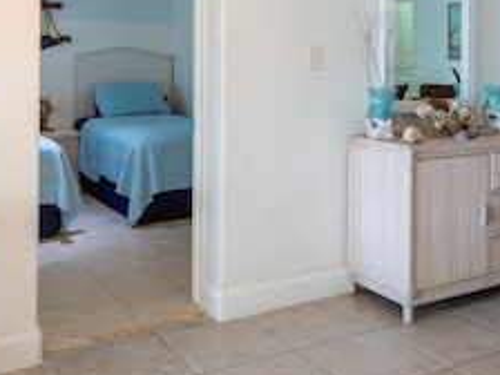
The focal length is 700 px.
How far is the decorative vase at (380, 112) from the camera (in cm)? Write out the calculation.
Endpoints: (381, 86), (380, 139)
Physical size ~ 24.9 cm
Apparent size = sqrt((381 - 380)**2 + (139 - 86)**2) = 53 px
Distance from the camera = focal length * physical size / apparent size = 700 * 24.9 / 53 = 328.9 cm
